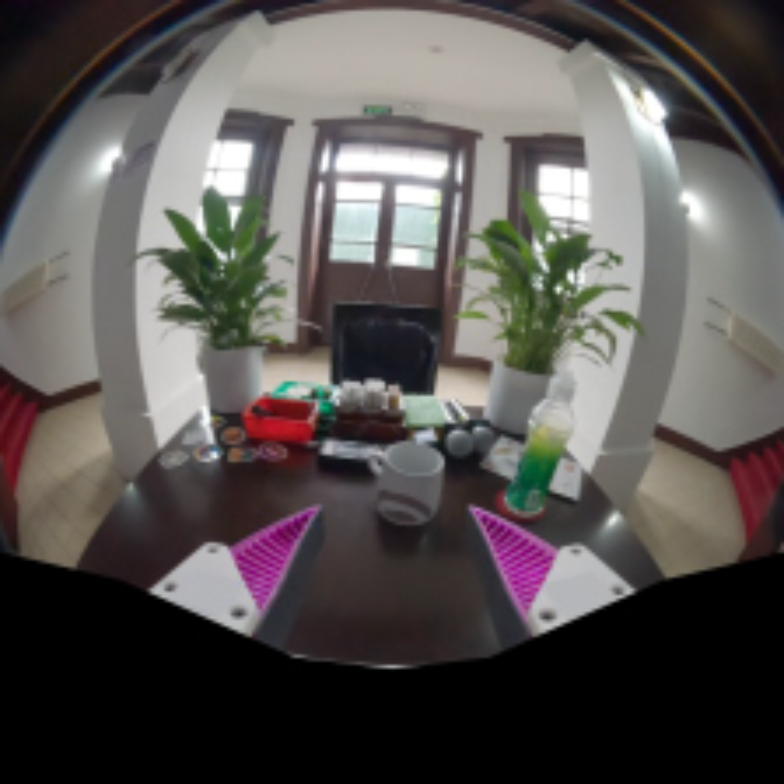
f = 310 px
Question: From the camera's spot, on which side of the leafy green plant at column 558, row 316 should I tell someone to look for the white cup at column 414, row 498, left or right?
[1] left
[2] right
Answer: 1

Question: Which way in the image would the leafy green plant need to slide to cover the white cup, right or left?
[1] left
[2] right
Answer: 1

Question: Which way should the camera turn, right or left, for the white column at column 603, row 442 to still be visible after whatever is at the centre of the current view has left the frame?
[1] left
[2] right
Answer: 2

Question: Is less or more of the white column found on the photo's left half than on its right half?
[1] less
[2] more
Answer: 1

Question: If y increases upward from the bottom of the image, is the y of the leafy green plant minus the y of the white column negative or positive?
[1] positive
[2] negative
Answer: 1

